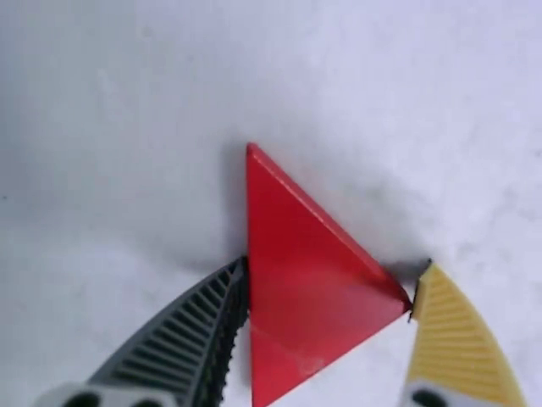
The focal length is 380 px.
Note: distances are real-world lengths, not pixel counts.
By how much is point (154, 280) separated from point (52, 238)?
0.031 m

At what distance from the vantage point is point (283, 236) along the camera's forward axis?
0.108 meters

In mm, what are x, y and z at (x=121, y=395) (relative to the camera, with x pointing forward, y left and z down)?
(75, 29, 37)

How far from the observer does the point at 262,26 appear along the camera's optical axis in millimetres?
88

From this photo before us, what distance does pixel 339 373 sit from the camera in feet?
0.437

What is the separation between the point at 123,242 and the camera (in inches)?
4.36

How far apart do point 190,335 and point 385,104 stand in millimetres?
73

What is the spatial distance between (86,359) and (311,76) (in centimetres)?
11.5

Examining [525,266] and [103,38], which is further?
[525,266]

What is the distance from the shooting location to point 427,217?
108mm

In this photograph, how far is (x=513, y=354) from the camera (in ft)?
0.424

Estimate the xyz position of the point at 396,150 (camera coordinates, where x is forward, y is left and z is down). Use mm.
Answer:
(100, -33, -14)

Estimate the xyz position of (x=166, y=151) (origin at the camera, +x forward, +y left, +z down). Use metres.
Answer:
(0.100, 0.027, -0.014)

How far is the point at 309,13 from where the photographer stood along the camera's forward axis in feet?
0.286

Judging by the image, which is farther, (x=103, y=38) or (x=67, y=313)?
(x=67, y=313)

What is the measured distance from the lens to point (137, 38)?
0.089m

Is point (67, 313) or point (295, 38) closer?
point (295, 38)

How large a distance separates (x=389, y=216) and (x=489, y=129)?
0.033 m

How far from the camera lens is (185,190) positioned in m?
0.105

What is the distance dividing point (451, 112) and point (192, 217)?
0.240ft

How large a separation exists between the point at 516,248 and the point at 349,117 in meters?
0.064
